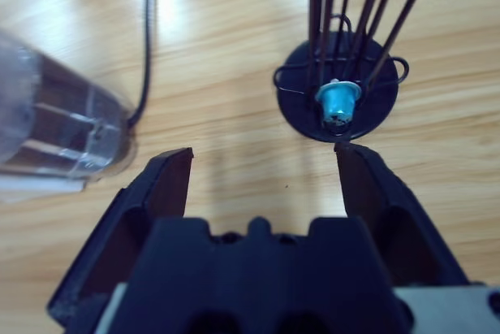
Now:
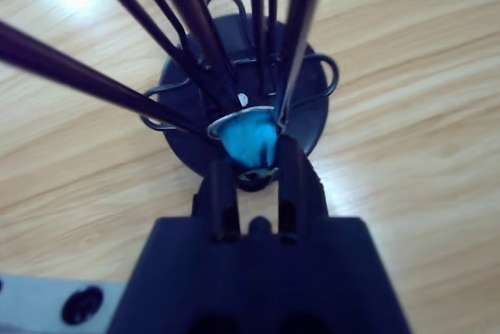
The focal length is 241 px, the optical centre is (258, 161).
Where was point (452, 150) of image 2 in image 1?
[487, 142]
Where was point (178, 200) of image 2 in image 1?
[274, 144]
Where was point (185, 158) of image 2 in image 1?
[287, 116]
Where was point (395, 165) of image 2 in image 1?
[441, 145]
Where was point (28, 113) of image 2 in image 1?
[186, 75]
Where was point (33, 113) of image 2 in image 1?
[190, 75]
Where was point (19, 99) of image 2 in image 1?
[182, 65]
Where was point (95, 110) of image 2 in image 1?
[234, 78]
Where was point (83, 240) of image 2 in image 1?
[203, 161]
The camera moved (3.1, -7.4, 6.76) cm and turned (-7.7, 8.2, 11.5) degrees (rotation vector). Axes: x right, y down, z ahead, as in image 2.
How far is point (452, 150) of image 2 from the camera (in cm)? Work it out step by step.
In image 1: (487, 142)
Lens distortion: small
Corrected for the turn = (487, 142) rotated by (7.7, -8.2, -11.5) degrees = (424, 74)
Shift in y = 74 - 150 = -76 px
Pixels from centre = 74 - 161 = -87 px
Depth = (focal length × move down - pixels from centre × move ahead) / shift = (241 × (-7.4) - (-87) × 6.76) / (-76) = (-1783.4 - (-588.12)) / (-76) = -1195.28 / (-76) = 15.7 cm
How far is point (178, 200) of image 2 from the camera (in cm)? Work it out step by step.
In image 1: (274, 144)
Lens distortion: small
Corrected for the turn = (274, 144) rotated by (7.7, -8.2, -11.5) degrees = (233, 112)
Shift in y = 112 - 200 = -88 px
Pixels from centre = 112 - 161 = -49 px
Depth = (focal length × move down - pixels from centre × move ahead) / shift = (241 × (-7.4) - (-49) × 6.76) / (-88) = (-1783.4 - (-331.24)) / (-88) = -1452.16 / (-88) = 16.5 cm
